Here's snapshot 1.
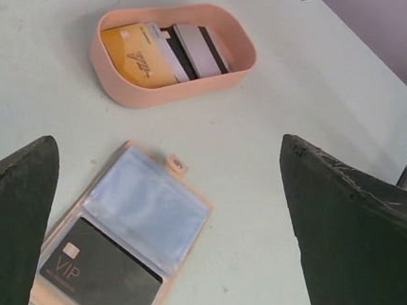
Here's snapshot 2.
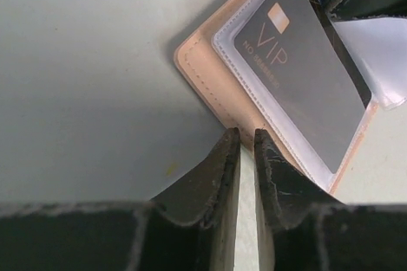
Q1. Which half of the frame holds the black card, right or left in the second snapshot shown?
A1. right

